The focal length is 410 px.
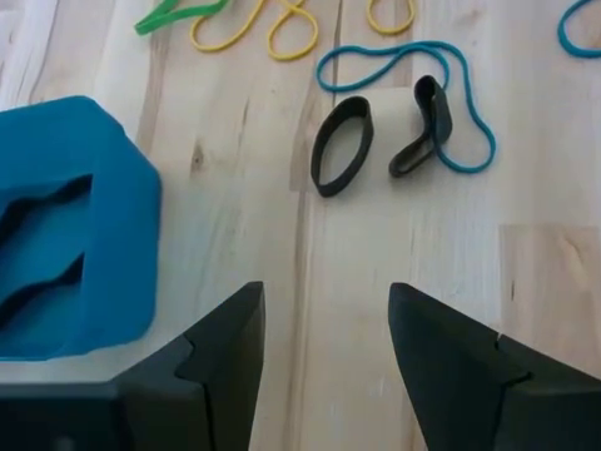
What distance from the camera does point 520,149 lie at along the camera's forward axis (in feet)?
0.690

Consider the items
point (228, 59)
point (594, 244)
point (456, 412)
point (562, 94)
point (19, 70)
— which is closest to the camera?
point (456, 412)

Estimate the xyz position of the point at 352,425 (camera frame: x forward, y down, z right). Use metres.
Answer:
(0.193, 0.096, 0.025)

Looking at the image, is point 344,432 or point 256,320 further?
point 344,432

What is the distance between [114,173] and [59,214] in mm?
91

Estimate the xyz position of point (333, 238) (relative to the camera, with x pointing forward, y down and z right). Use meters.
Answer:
(0.219, 0.007, 0.018)

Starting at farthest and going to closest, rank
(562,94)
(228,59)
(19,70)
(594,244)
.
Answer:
(19,70)
(228,59)
(562,94)
(594,244)

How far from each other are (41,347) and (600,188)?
0.315 metres

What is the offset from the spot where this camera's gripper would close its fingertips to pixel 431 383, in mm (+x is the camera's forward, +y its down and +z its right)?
(-28, 12, 19)

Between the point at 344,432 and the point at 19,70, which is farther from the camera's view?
the point at 19,70

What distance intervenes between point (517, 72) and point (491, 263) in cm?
10.7

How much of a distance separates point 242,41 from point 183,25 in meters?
0.050

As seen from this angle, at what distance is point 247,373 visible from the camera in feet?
0.266

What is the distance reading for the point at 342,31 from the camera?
253 mm

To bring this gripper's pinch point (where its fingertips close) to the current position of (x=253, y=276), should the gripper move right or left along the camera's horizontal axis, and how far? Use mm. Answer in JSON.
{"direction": "left", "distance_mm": 34}

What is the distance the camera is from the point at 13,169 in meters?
0.257

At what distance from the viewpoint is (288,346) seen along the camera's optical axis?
20.9cm

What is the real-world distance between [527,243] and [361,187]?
0.086m

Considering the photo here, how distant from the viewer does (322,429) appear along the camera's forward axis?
19.5cm

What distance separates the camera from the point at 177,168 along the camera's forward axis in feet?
0.831

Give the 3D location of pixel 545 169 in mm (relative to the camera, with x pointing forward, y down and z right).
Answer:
(205, -28, 123)

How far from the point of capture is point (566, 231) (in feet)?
0.641

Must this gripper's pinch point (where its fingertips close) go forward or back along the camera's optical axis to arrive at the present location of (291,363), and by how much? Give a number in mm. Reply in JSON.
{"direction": "forward", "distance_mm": 97}

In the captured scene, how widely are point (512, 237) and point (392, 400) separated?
0.322 feet

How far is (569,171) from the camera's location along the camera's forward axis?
0.664 ft

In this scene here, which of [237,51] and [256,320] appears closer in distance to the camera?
[256,320]

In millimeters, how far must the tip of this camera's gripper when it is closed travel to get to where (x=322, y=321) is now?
104
